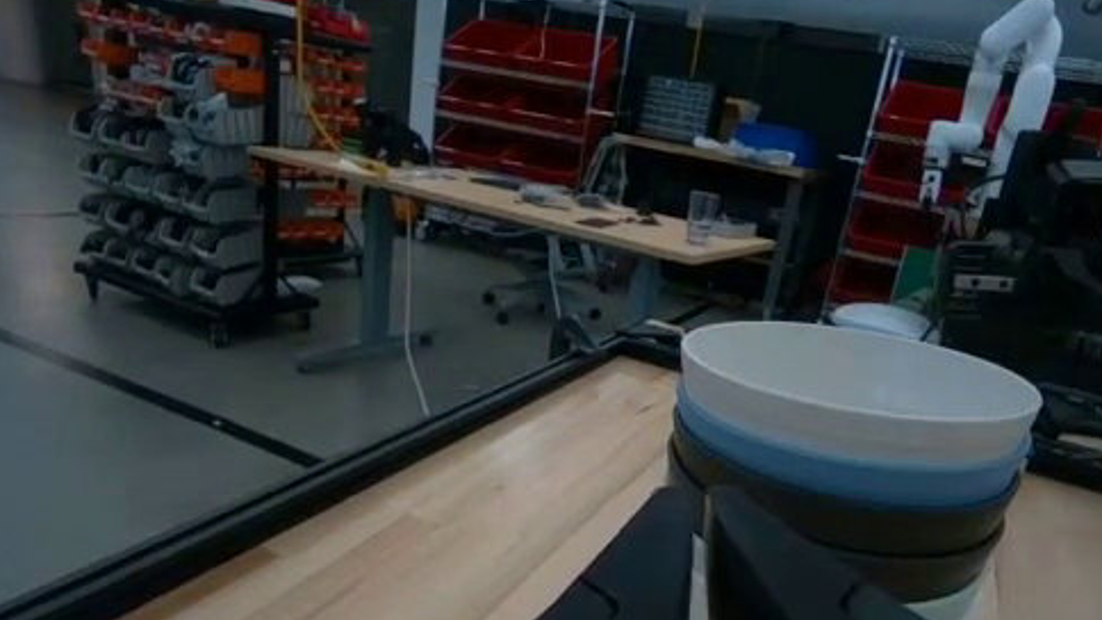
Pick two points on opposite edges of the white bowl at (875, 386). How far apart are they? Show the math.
Physical size ~ 13.1 cm
Opposite edges: (683, 369), (1033, 419)
Size in pixels = sqrt((1033 - 683)**2 + (419 - 369)**2) = 354 px
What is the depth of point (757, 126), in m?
4.653
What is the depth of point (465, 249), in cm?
549.5
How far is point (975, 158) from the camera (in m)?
2.435
